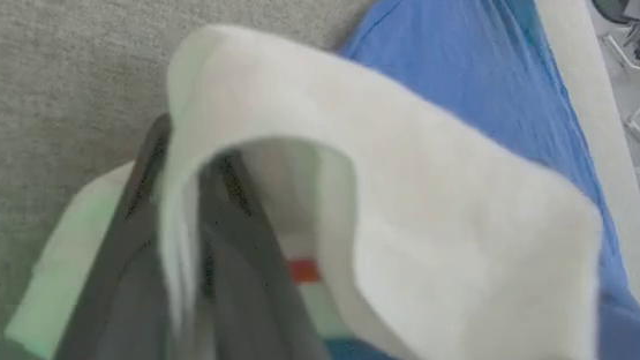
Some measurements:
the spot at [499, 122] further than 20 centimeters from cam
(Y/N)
Y
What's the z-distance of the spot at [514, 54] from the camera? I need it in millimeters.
340 millimeters
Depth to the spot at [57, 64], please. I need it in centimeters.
9.8 centimeters
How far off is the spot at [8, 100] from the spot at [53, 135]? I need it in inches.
0.4 inches
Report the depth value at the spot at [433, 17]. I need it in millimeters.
257 millimeters
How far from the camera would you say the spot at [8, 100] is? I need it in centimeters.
8.9 centimeters
